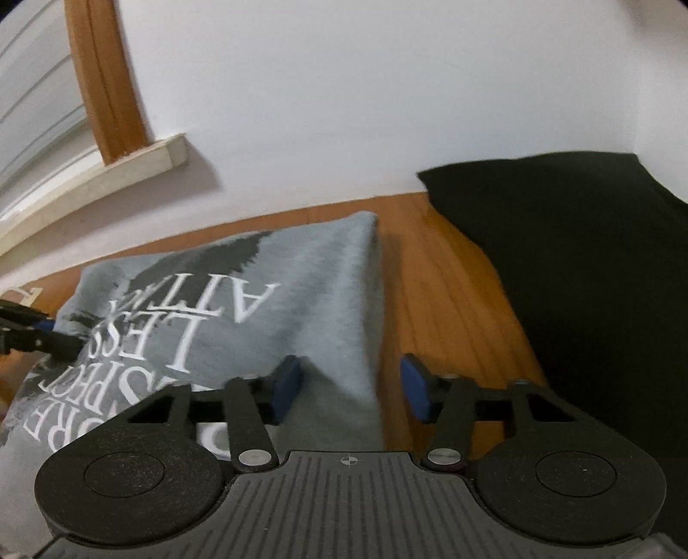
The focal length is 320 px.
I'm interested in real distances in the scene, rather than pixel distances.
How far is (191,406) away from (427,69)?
0.36m

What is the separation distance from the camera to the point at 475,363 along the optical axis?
0.15 m

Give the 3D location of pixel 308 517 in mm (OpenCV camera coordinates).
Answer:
(-5, 37, 42)

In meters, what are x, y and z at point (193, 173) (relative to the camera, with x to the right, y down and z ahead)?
(-0.165, -0.129, 0.311)

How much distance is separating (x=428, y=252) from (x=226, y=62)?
0.871 ft

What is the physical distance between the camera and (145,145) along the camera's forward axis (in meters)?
0.27

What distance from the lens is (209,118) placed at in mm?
276

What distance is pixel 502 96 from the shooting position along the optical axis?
11.60 inches

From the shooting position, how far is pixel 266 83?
0.26 m

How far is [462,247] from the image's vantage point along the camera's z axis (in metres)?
0.23

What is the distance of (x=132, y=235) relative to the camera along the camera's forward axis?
34.4cm

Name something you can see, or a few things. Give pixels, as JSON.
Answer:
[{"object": "folded black garment", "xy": [580, 280]}]

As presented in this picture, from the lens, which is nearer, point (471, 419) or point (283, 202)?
point (471, 419)

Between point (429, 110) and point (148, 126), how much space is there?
30.6 cm

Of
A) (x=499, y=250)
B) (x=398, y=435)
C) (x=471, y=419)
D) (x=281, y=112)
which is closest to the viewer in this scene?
(x=471, y=419)

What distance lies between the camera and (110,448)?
4.9cm

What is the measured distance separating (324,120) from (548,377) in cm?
30.0

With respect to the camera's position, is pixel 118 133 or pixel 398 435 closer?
pixel 398 435
